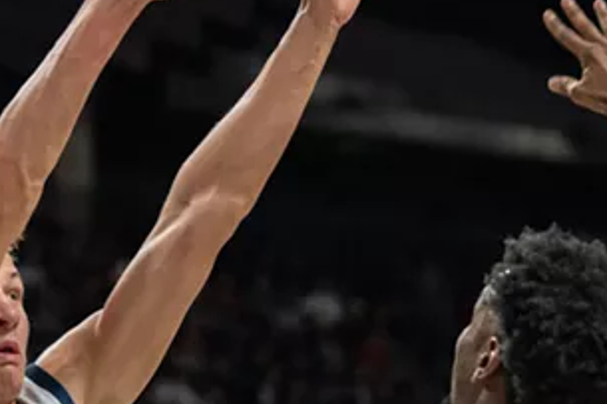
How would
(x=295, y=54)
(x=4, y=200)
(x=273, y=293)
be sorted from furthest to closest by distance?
(x=273, y=293) → (x=295, y=54) → (x=4, y=200)

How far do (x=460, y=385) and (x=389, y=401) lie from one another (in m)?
13.0

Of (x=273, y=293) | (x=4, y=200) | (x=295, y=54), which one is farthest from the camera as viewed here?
(x=273, y=293)

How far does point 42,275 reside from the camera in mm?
14691

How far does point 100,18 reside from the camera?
3.04 metres

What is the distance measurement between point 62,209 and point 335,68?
10.2 feet

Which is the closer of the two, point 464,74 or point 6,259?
point 6,259

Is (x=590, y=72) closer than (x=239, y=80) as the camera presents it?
Yes

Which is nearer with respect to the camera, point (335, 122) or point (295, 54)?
point (295, 54)

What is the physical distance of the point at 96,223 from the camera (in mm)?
17733

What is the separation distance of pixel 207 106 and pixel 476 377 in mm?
15370

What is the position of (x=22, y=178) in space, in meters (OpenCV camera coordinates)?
(-0.41, -0.03, 2.95)

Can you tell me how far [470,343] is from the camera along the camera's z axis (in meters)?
2.91

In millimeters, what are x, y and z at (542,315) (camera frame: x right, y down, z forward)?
(328, 156, 2788)

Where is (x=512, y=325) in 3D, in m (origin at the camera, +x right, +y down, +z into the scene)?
(0.29, 0.17, 2.82)

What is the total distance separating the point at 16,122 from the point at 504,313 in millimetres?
763

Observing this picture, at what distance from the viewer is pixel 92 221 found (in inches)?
694

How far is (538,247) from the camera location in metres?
2.87

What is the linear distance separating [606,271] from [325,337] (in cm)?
1402

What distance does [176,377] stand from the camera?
1437 centimetres

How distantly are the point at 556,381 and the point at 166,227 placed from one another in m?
0.93

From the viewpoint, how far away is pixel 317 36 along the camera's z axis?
3.49 m

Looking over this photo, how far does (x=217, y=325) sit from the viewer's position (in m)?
15.8
